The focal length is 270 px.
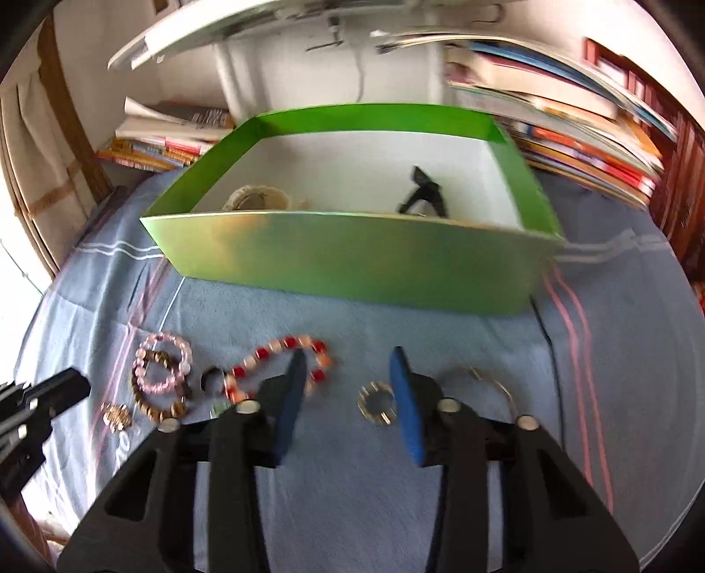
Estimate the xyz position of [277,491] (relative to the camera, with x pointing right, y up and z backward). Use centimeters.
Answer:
(-3.8, -11.0, -11.1)

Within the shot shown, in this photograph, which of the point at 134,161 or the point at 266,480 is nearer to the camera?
the point at 266,480

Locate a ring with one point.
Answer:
[376,403]

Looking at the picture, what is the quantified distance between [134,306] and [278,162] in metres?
0.241

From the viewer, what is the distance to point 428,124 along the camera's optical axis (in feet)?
0.803

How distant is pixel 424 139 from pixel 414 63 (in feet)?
0.798

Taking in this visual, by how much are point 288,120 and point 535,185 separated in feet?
0.888

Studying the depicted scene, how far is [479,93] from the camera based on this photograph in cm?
21.5

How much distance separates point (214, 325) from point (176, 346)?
0.125ft

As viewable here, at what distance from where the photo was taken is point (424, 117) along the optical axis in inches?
9.39

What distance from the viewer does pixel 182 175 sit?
0.194m

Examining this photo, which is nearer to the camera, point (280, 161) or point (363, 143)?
point (363, 143)

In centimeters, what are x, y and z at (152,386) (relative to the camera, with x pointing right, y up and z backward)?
(-14.2, -7.2, -14.8)

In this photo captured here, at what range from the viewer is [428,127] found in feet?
0.810

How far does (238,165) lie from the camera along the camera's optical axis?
0.876 feet

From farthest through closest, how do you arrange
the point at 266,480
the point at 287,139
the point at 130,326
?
the point at 287,139, the point at 130,326, the point at 266,480

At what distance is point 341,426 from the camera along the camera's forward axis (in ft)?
0.435

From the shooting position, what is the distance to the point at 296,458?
0.123 metres
